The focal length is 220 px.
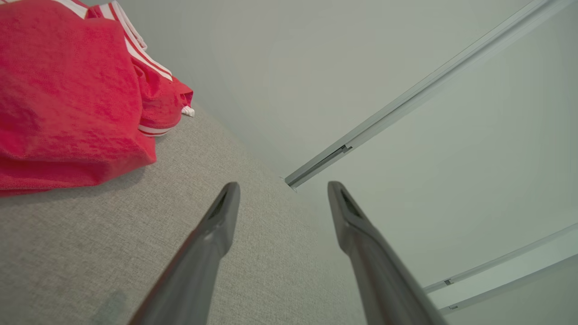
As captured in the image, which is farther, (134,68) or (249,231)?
(249,231)

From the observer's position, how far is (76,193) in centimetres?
15.9

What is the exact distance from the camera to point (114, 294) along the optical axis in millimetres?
143

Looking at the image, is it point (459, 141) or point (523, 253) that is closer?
point (459, 141)

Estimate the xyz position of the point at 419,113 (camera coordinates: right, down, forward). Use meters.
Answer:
(0.418, -0.134, 0.693)

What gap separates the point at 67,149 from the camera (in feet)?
0.415

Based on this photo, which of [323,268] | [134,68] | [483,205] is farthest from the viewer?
[483,205]

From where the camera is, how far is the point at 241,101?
0.666m

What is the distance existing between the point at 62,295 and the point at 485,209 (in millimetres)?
1222

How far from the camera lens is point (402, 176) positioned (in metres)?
0.811

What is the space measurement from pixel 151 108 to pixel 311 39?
0.497m

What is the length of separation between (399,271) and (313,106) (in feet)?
2.111

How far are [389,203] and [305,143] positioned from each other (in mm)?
435

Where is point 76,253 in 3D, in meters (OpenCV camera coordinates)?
(-0.137, 0.064, 0.139)

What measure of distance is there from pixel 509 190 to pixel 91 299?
3.984ft

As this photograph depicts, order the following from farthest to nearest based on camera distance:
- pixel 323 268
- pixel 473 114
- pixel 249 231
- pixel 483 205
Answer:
1. pixel 483 205
2. pixel 473 114
3. pixel 323 268
4. pixel 249 231

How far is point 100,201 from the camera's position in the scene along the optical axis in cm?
16.9

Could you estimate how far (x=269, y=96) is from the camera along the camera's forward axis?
65.9 centimetres

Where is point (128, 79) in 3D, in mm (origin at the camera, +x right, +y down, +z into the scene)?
(-130, -63, 180)

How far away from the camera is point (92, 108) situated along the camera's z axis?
0.495 feet

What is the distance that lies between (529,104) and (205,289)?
39.73 inches

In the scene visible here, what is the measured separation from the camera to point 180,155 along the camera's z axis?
0.270 m

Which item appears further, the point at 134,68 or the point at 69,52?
the point at 134,68
